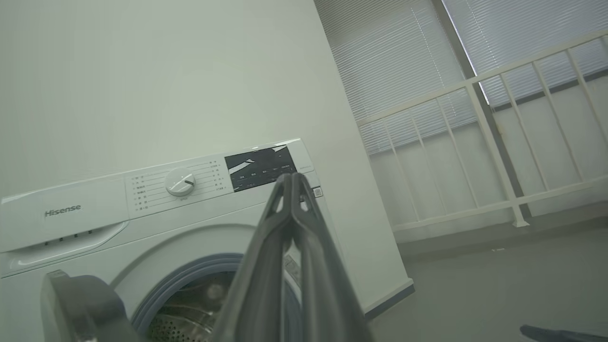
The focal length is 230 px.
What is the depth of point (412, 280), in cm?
131.7
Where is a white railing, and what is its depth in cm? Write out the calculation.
Location: (514, 201)
Edge pixels: (479, 74), (527, 202)
Span in pixels = sqrt((527 - 479)^2 + (202 - 74)^2) = 137 px
True span: about 92.3 cm
Depth = focal length * true span / span in pixels = 230 * 92.3 / 137 = 155.0 cm
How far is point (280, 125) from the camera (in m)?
1.176
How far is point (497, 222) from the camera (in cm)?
162.3
